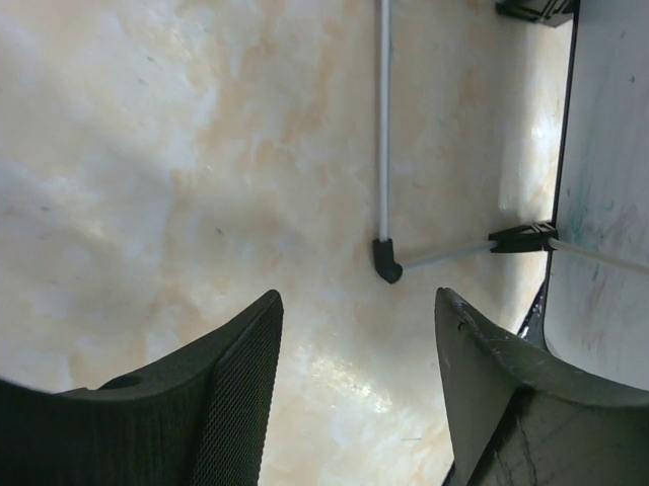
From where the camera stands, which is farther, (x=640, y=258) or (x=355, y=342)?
(x=355, y=342)

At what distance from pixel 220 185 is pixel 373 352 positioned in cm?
12.5

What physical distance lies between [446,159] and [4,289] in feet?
0.687

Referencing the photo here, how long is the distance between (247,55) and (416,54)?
0.095 m

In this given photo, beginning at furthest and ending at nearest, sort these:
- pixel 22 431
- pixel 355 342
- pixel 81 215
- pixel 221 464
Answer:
pixel 355 342
pixel 81 215
pixel 221 464
pixel 22 431

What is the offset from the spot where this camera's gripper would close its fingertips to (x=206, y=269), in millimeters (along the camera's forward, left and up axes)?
(28, 58, 9)

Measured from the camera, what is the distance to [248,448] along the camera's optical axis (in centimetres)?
10.3

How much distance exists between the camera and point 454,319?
11.4cm

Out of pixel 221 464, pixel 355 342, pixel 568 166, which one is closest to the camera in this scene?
pixel 221 464

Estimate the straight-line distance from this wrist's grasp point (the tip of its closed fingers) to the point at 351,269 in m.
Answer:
0.072

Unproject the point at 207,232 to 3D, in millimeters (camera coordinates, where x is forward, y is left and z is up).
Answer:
(174, 45, 4)

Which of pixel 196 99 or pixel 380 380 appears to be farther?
pixel 380 380

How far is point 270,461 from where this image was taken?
0.690ft

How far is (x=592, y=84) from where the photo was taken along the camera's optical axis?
0.224 meters

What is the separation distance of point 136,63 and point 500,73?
0.698ft

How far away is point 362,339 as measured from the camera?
233 millimetres

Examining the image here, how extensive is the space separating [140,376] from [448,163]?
212 mm

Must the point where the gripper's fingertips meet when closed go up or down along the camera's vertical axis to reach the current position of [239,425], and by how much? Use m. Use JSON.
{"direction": "down", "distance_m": 0.020}

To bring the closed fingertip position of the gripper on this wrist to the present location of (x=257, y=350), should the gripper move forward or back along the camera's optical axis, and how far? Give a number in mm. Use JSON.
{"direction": "back", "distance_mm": 38}

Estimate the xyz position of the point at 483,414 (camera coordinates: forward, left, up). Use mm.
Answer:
(88, -33, -36)

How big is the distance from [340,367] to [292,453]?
47 mm

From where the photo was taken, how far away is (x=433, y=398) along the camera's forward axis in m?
0.279

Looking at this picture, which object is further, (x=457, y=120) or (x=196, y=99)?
(x=457, y=120)

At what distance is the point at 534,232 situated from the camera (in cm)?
26.5

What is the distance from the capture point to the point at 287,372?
0.681ft

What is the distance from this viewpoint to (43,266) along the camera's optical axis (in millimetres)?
145

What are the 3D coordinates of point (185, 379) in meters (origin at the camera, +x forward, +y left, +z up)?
(0.076, 0.024, -0.023)
